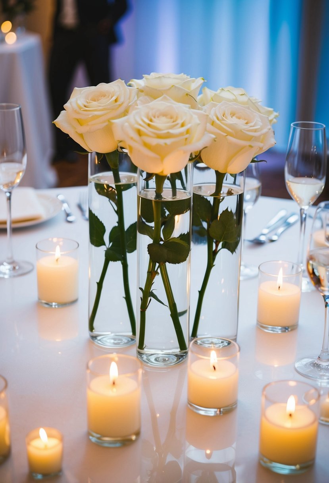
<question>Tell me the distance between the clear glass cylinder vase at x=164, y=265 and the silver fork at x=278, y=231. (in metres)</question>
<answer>0.453</answer>
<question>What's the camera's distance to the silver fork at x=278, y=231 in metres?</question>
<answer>1.357</answer>
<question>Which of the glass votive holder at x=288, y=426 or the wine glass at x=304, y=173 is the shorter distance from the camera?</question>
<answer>glass votive holder</answer>
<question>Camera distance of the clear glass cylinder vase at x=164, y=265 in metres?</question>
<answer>0.939</answer>
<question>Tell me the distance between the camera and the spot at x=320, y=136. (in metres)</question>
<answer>1.173</answer>
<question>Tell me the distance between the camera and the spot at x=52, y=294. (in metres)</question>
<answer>1.109</answer>
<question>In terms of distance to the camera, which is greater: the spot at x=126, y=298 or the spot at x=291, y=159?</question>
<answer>spot at x=291, y=159</answer>
